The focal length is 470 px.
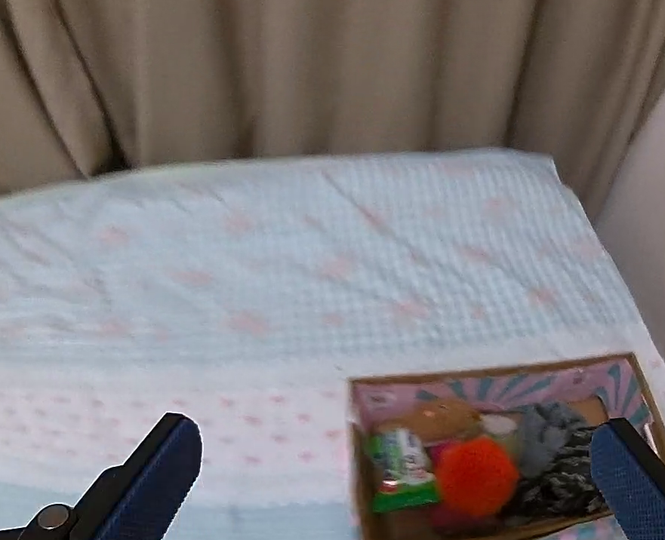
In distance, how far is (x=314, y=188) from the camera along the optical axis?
742 millimetres

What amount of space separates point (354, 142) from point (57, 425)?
0.62 metres

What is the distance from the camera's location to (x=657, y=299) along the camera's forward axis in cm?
69.3

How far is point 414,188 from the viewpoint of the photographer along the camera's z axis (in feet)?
2.44

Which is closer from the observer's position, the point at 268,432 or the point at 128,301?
the point at 268,432

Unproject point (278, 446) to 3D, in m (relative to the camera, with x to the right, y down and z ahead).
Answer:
(-0.062, 0.189, 0.478)

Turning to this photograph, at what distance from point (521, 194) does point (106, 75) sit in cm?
73.5

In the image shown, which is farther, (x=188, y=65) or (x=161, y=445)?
(x=188, y=65)

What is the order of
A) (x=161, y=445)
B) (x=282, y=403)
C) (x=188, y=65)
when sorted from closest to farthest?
1. (x=161, y=445)
2. (x=282, y=403)
3. (x=188, y=65)

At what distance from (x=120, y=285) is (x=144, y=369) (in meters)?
0.16

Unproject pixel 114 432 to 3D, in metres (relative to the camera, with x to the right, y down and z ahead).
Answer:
(-0.262, 0.184, 0.484)

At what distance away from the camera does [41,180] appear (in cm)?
80.7

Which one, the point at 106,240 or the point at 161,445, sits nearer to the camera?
the point at 161,445

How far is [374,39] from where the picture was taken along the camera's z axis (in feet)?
2.05

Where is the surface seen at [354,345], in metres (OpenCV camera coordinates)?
(0.026, 0.091, 0.566)

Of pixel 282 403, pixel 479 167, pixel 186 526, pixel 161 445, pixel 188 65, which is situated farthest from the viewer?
pixel 479 167

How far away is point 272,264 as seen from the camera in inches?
25.58

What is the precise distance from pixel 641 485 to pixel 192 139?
2.581 feet

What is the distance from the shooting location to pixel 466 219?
2.295ft

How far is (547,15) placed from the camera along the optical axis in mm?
636

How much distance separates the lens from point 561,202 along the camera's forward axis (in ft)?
2.42

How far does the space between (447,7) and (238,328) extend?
1.771 ft

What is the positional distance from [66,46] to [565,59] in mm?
828
